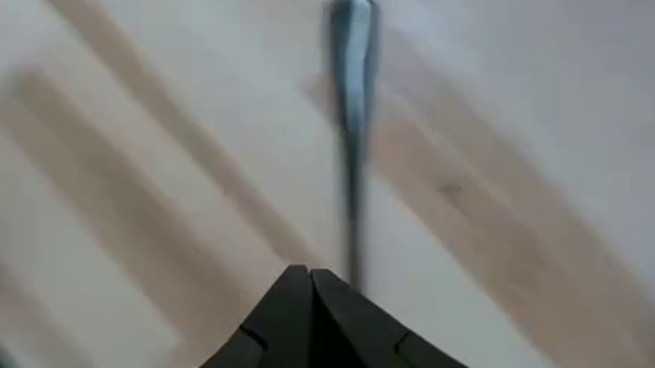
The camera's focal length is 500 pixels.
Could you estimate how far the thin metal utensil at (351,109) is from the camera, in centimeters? Roughly 17.3 centimeters.
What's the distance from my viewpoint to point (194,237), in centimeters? About 16.8 centimeters from the camera.
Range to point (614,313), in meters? That's 0.176 meters.
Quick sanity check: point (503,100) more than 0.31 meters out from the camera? no
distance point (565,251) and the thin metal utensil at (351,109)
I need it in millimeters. That's roughly 86 millimeters.
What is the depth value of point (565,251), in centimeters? Depth: 17.6 centimeters.
